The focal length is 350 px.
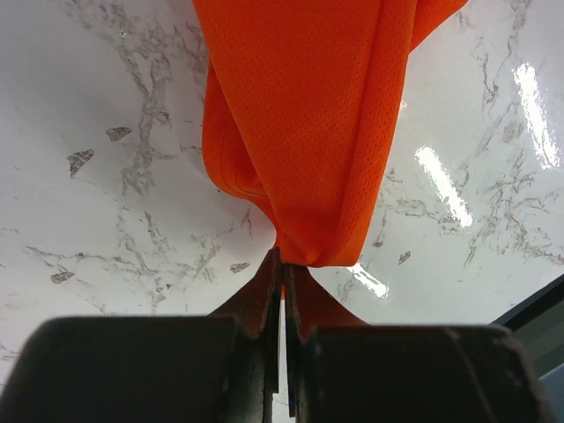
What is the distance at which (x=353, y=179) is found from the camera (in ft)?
0.349

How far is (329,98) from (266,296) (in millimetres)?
60

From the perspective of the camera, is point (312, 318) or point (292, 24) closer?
point (312, 318)

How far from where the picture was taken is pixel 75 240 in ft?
0.511

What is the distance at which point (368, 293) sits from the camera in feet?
0.750

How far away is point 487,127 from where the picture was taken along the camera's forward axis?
180mm

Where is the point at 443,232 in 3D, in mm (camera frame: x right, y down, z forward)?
(98, 12, 215)

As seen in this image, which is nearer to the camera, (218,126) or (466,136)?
(218,126)

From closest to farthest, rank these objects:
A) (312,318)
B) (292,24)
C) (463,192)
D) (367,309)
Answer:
(312,318) → (292,24) → (463,192) → (367,309)

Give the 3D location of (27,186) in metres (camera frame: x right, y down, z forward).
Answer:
(-0.105, -0.011, 0.138)

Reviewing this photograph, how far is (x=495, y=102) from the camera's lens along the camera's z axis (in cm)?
17.3

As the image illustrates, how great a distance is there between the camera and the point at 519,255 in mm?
249

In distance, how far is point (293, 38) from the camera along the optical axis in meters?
0.099

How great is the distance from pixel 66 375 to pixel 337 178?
3.48 inches

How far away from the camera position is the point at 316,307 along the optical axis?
0.278 ft

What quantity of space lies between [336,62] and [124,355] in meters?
0.093

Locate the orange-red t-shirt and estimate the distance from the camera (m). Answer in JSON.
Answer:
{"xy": [308, 132], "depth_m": 0.104}

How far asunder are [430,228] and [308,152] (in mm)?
136
